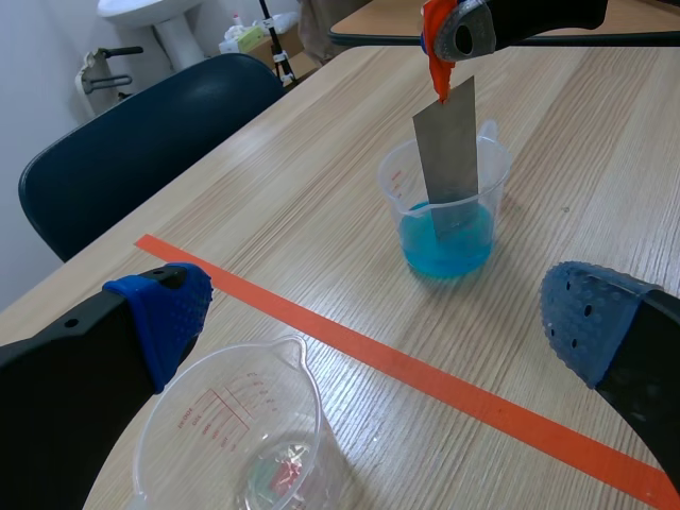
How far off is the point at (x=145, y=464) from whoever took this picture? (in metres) 0.195
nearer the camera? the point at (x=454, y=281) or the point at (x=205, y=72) point at (x=454, y=281)
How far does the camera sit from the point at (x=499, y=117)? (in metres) 0.483
